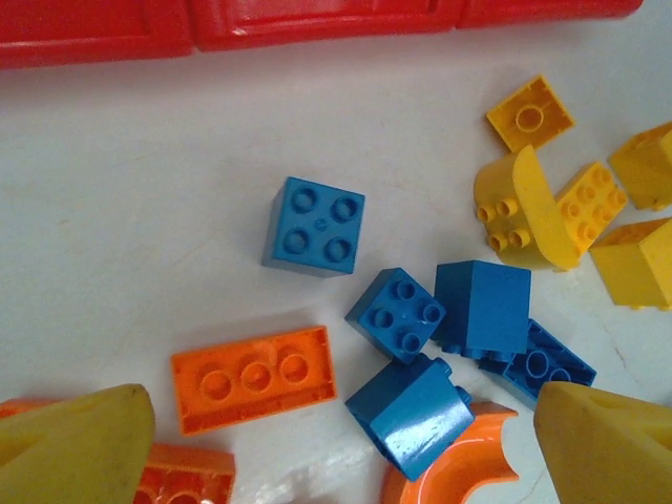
Are my fingertips within 10 inches of the bigger blue block at 547,361? Yes
Are my fingertips within 2.2 inches of the blue square brick at 484,296? No
